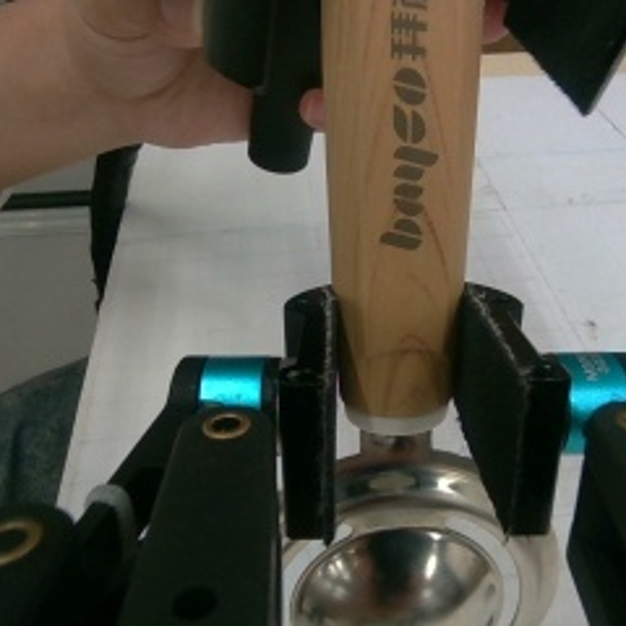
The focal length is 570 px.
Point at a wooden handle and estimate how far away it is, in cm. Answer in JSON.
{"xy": [402, 45], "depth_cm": 7.6}
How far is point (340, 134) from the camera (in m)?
0.08
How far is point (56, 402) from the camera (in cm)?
37.0
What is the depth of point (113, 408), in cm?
26.1
